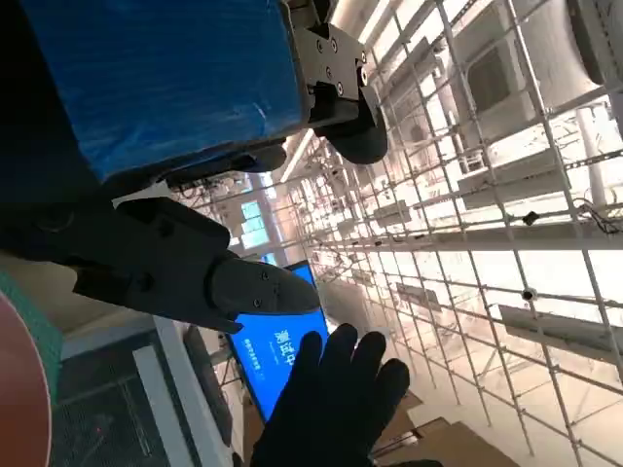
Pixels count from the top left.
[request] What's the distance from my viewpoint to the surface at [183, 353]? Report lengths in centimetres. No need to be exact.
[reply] About 100 centimetres from the camera.
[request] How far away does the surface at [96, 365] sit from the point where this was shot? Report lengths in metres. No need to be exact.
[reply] Estimated at 1.05 metres.
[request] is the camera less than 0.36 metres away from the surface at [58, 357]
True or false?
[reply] False
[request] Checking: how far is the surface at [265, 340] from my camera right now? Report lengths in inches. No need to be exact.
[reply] The surface at [265, 340] sits about 47 inches away.
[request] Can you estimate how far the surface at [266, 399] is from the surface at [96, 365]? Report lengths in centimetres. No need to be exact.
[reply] It's about 50 centimetres.
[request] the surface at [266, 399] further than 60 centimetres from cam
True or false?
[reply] True
